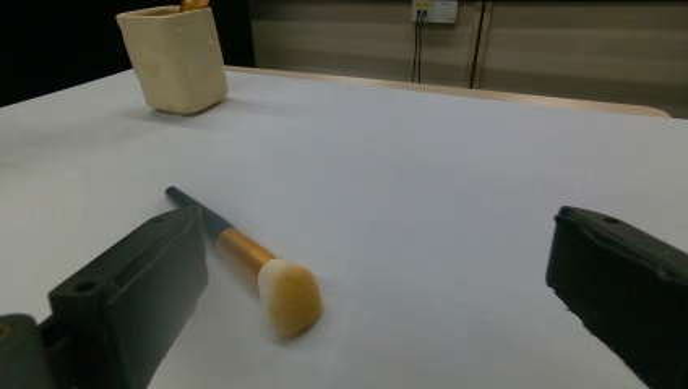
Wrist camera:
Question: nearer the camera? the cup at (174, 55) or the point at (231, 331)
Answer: The point at (231, 331)

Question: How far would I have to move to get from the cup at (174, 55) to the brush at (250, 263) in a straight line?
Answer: 29.3 cm

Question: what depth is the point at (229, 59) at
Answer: 131.7 cm

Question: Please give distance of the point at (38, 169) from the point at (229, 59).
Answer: 111.8 cm

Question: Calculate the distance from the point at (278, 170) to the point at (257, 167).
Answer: 2.1 cm

